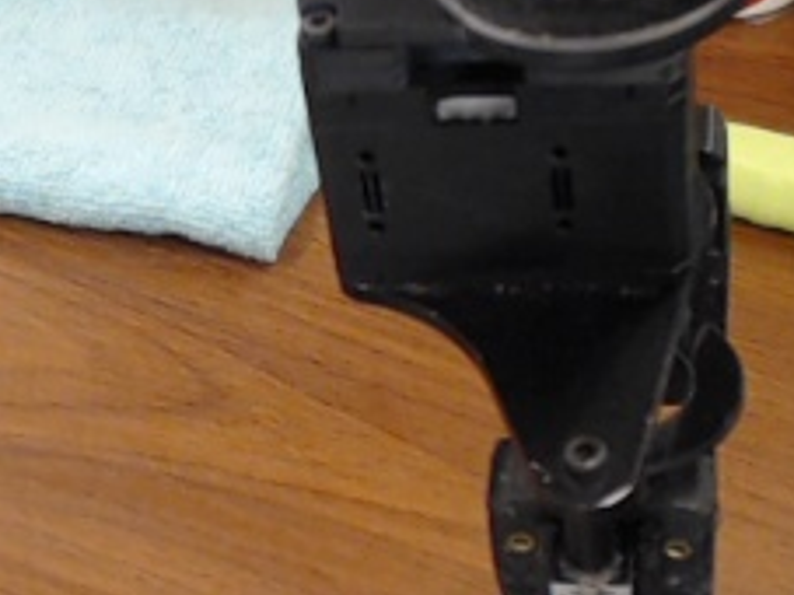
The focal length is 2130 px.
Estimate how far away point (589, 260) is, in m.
0.27
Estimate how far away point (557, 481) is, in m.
0.26
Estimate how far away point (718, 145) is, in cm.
31.5
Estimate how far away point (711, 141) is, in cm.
31.4
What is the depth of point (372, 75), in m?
0.26
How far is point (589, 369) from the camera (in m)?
0.27
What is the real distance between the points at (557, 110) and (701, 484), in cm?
5.2
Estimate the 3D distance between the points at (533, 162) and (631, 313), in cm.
2.5
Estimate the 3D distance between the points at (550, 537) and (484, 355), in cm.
2.6
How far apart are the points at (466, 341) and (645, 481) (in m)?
0.03
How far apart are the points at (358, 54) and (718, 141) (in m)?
0.08
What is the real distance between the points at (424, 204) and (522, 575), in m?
0.05
